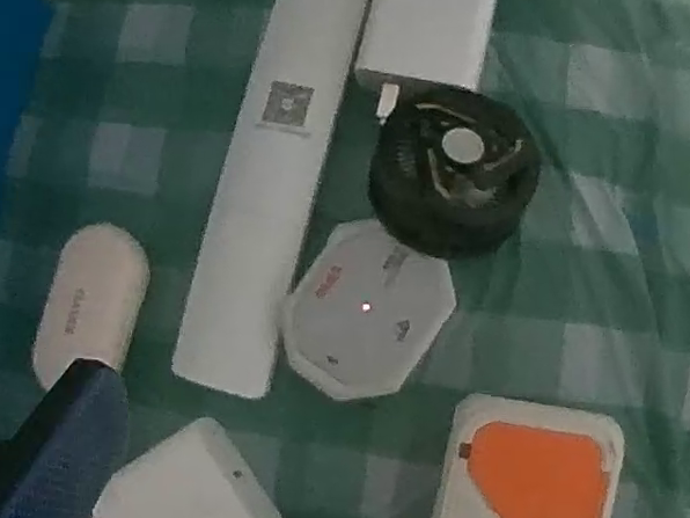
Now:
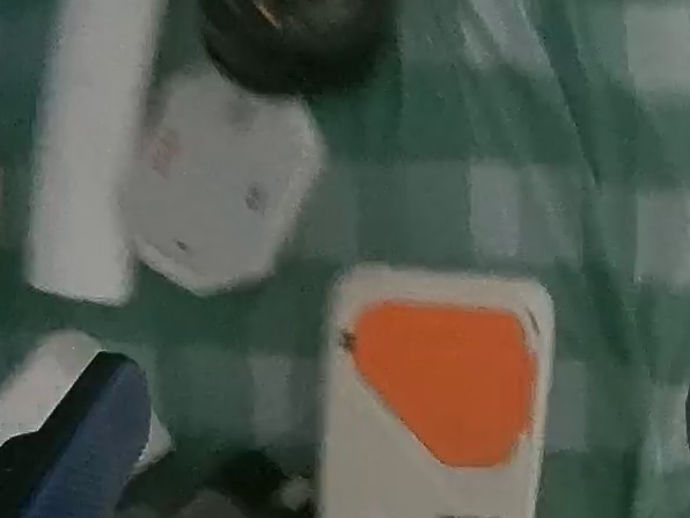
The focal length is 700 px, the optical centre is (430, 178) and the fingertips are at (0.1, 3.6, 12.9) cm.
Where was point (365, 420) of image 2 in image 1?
[469, 513]
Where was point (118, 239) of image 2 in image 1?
[266, 345]
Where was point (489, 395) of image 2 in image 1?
[569, 502]
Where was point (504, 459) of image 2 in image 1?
out of view
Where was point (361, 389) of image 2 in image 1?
[470, 489]
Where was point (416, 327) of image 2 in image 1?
[520, 445]
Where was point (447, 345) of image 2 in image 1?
[543, 461]
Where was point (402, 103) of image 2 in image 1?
[519, 269]
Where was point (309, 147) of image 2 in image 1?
[450, 296]
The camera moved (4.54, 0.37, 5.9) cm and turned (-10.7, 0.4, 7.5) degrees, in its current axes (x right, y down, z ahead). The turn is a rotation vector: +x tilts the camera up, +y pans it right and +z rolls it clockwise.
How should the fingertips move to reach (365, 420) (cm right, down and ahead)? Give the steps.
Match in image 1: (469, 513)
Lens distortion: too large to triangulate
Depth by eye ≈ 19.6 cm
Right of the camera ≈ -1.9 cm
Down from the camera ≈ 7.1 cm
Offset = (right, down, depth) - fingertips = (-1.9, 7.1, 19.6) - (0.1, 3.6, 12.9) = (-2.0, 3.5, 6.7) cm
Would the fingertips close on that exact spot? no
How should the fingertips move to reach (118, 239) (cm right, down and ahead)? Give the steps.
Match in image 1: (266, 345)
Lens distortion: too large to triangulate
Depth by eye ≈ 22.6 cm
Right of the camera ≈ -10.8 cm
Down from the camera ≈ 2.1 cm
Offset = (right, down, depth) - fingertips = (-10.8, 2.1, 22.6) - (0.1, 3.6, 12.9) = (-10.9, -1.5, 9.7) cm
Would the fingertips close on that exact spot? no
